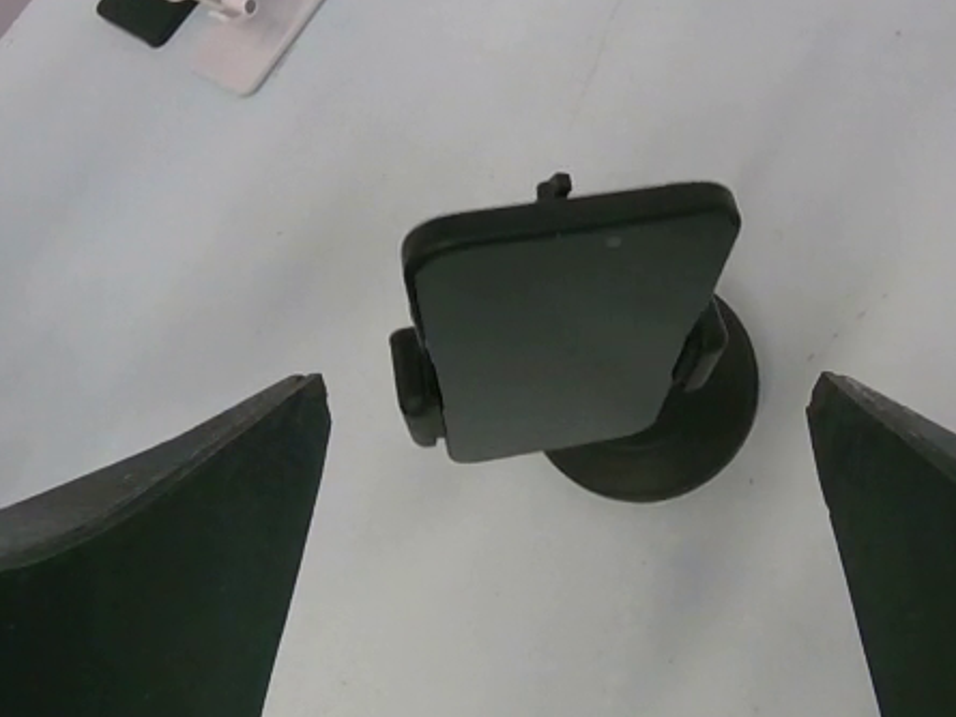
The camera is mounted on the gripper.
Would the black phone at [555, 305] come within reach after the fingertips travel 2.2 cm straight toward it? Nope.
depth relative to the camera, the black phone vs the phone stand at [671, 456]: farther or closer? Closer.
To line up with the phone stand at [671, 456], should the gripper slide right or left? Right.
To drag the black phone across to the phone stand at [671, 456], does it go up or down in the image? Down.
